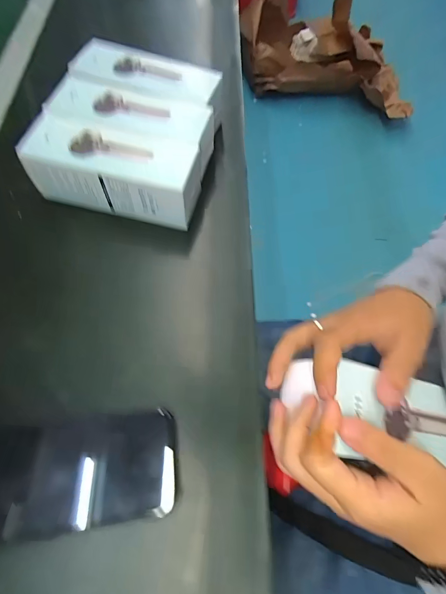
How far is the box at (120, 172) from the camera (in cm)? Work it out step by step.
Endpoints: (15, 147), (200, 190)
True size ≈ 19.6 cm
Apparent size = √((200 - 15)² + (190 - 147)²) = 190 px
Focal length ≈ 320 px
Depth = focal length · true size / apparent size = 320 · 19.6 / 190 = 33.0 cm
